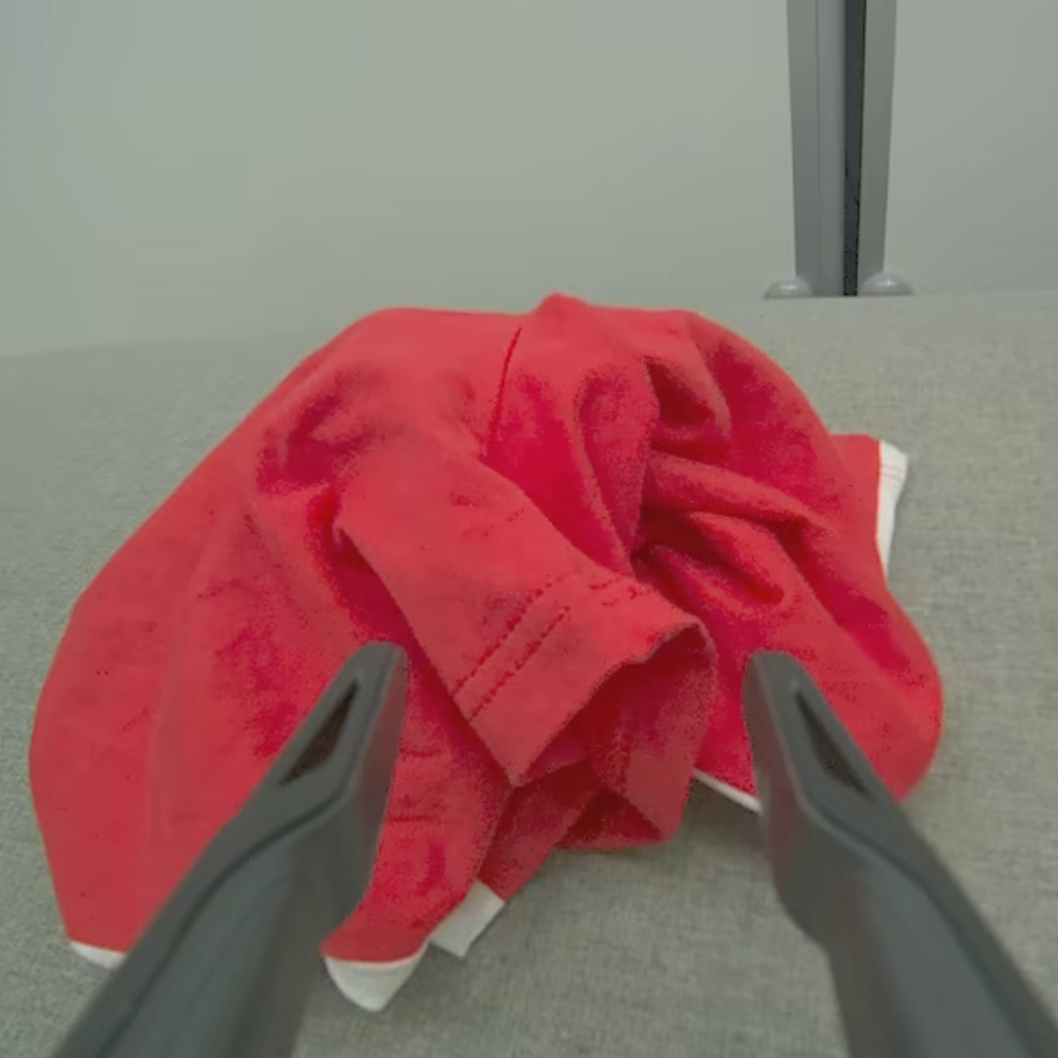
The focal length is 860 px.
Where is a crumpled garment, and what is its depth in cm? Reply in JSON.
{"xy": [501, 526], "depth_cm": 14.4}
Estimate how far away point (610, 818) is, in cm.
18.5
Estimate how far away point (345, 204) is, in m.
0.734
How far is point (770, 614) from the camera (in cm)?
16.5
